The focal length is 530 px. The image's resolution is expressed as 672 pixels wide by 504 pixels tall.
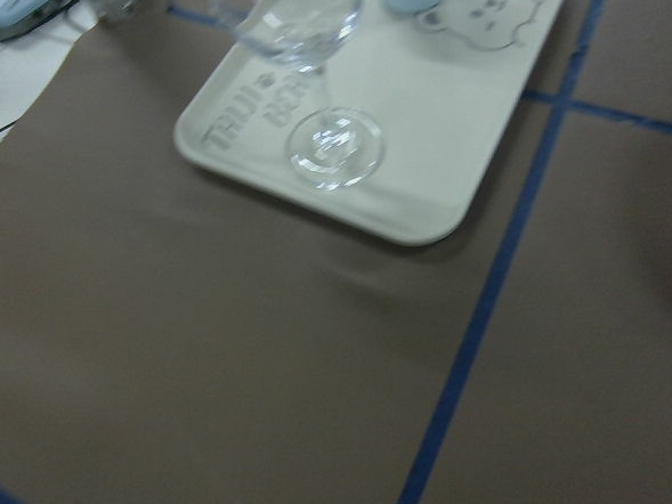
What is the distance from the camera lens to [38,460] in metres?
0.313

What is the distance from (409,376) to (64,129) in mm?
340

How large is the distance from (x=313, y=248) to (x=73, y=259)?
0.566 ft

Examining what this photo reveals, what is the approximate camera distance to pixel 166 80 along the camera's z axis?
439mm

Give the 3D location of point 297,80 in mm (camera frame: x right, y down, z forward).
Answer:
(-30, -134, 413)

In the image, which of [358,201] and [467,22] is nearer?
[358,201]

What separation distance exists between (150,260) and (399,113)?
8.05 inches

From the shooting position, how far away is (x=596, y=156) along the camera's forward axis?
34.8 centimetres

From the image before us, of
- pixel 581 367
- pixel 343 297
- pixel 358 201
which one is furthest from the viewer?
pixel 358 201

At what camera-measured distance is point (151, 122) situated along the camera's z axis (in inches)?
16.54

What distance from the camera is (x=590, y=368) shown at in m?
0.291

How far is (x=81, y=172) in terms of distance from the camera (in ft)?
1.339

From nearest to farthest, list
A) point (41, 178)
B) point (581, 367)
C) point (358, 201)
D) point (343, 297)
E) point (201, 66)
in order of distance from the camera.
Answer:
point (581, 367) → point (343, 297) → point (358, 201) → point (41, 178) → point (201, 66)

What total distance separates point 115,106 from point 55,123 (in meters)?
0.053

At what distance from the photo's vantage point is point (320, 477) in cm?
28.6

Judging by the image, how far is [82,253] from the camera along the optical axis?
1.228 ft

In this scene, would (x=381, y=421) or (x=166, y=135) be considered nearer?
(x=381, y=421)

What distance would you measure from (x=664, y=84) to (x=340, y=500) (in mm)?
342

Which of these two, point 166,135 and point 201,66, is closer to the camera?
point 166,135

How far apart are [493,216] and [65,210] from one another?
1.008 ft

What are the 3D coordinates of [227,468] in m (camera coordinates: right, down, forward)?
(-0.061, 0.121, 0.296)

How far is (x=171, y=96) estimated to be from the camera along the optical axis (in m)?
0.430

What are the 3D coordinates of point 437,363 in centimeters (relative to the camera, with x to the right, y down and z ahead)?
(5.8, 6.4, 30.4)
